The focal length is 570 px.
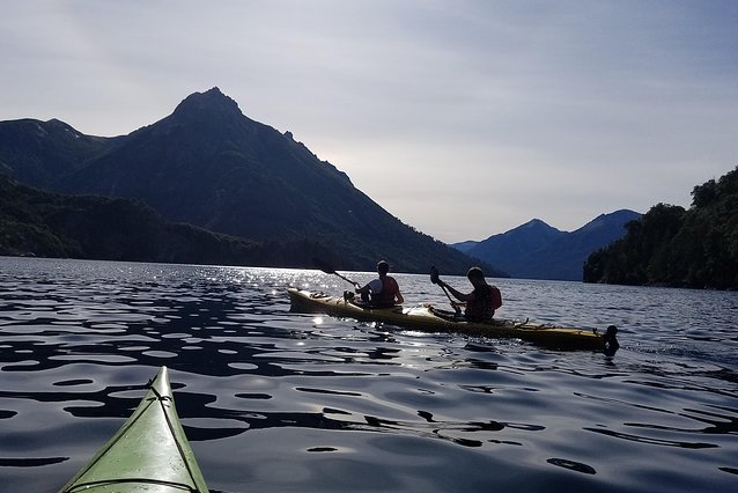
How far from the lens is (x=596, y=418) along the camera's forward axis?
8.53 metres

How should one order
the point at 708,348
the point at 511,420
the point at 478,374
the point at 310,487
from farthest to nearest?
the point at 708,348
the point at 478,374
the point at 511,420
the point at 310,487

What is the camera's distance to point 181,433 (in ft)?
16.9

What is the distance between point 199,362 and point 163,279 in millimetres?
45443

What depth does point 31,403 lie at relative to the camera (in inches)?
305

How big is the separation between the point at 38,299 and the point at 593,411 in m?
23.0

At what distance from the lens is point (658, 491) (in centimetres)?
578

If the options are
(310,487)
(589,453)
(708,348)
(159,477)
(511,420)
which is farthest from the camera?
(708,348)

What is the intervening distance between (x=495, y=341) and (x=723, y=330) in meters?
13.4

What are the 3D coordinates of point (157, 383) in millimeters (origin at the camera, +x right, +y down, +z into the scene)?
(-2502, 1627, 6635)

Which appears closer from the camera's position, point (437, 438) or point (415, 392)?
point (437, 438)

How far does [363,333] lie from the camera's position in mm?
17179

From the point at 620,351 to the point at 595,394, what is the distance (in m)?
6.33

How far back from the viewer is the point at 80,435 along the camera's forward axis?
254 inches

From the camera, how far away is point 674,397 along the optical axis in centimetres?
1032

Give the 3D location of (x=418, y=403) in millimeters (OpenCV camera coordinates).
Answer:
(761, 2442, 8830)

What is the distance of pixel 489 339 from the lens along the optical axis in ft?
54.0

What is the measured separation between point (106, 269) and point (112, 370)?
74793 millimetres

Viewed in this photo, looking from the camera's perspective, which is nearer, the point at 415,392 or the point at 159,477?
the point at 159,477

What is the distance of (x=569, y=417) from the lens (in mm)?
8491

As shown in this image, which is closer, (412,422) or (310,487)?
(310,487)

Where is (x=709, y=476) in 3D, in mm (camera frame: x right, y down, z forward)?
(3711, 2508, 6283)

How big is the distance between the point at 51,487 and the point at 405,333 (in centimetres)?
1310
